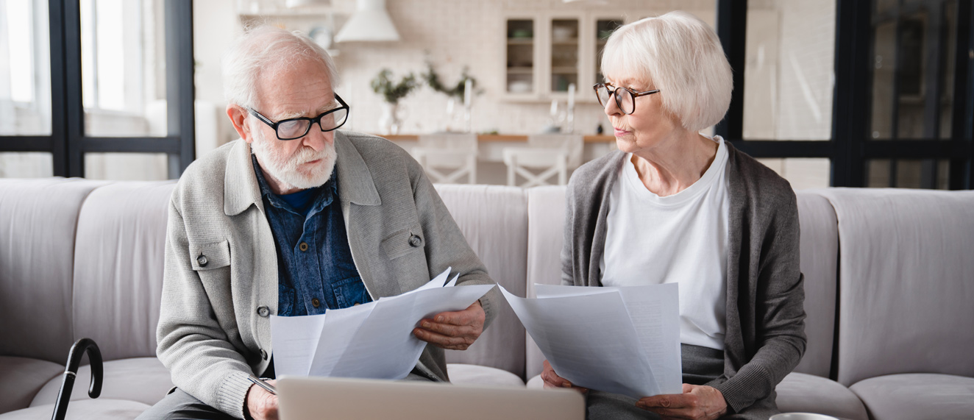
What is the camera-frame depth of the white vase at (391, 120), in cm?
623.8
